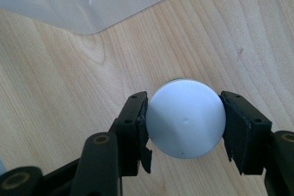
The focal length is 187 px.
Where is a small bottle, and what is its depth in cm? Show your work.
Position in the image: (186, 118)
Edges: (186, 79), (186, 158)
Apparent span = 158 - 79 = 79 px
True span: about 3.9 cm
Distance = focal length * true span / apparent span = 187 * 3.9 / 79 = 9.2 cm
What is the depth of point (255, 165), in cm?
7.4
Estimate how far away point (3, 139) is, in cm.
15.8
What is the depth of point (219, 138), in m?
0.092
